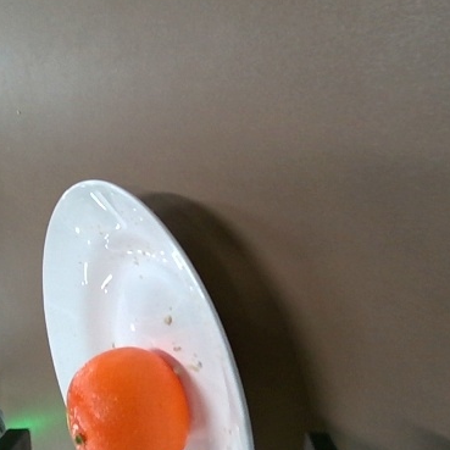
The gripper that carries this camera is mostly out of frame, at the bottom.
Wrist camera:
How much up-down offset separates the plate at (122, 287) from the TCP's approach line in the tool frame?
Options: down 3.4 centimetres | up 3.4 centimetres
up 3.4 centimetres

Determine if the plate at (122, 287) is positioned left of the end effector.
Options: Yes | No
Yes

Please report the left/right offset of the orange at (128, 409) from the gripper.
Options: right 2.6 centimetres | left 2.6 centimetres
left 2.6 centimetres

